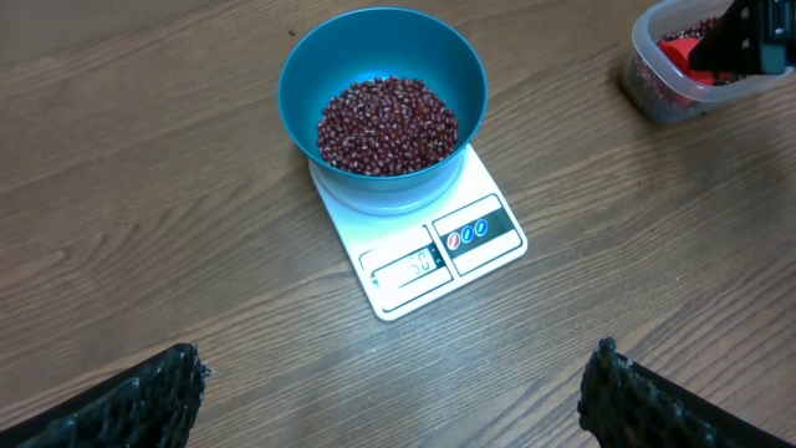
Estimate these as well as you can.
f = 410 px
Which side would I find the white scale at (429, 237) on relative to my fingers, left or right? The white scale lies to the gripper's right.
Which side would I find the display at (416, 265) on relative to my fingers, left or right? The display at (416, 265) lies to the gripper's right.
Which side would I find the blue bowl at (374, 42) on relative to my fingers, left or right? The blue bowl lies to the gripper's left.
Does the hand have to go higher or lower in its camera image to point at the blue bowl? In the wrist camera image, pointing straight at the blue bowl requires the gripper to move up.
